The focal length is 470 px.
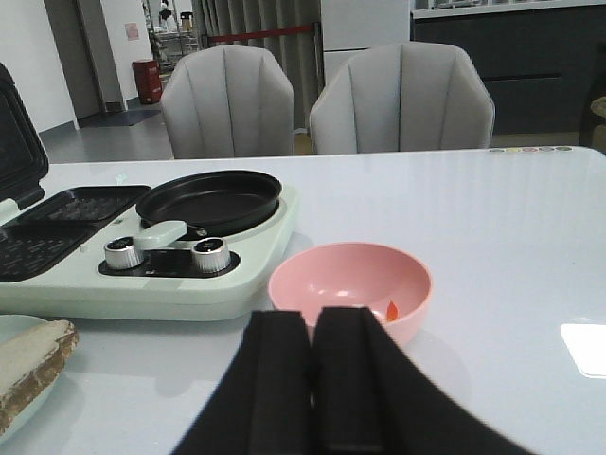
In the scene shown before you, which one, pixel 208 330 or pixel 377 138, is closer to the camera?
pixel 208 330

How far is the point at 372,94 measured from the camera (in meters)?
1.306

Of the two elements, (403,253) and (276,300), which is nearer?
(276,300)

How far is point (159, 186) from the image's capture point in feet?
1.883

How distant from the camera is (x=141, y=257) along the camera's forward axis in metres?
0.429

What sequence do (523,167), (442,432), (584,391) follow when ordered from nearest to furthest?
(442,432) → (584,391) → (523,167)

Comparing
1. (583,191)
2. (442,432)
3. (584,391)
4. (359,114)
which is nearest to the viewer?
(442,432)

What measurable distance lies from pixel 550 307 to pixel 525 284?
0.039 m

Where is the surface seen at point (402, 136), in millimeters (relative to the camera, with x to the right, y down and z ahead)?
(290, -225, 1320)

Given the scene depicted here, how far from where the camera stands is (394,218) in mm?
620

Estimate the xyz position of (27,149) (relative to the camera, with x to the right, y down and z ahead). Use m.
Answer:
(-0.366, -0.090, 0.632)

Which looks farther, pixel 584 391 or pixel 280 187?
pixel 280 187

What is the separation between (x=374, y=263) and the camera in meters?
0.429

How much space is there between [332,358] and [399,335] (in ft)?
0.823

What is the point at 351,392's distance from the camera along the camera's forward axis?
8.4 centimetres

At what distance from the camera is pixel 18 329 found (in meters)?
0.427

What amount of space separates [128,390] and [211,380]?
6.5 centimetres

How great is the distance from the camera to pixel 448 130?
48.54 inches

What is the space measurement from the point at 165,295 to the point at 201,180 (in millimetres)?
235

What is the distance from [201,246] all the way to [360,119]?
98.2 centimetres

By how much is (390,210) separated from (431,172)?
0.175 m

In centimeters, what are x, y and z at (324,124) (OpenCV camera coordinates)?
(6.5, -25.0, 127.1)

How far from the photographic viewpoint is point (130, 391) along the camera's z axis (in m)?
0.367
